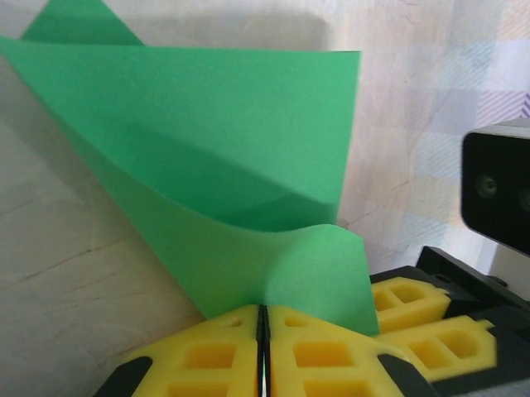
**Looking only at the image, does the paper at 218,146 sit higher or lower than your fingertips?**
higher

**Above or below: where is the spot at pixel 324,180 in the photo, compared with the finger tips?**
above

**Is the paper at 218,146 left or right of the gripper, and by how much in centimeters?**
1.0 left

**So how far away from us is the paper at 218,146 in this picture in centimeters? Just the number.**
7.2

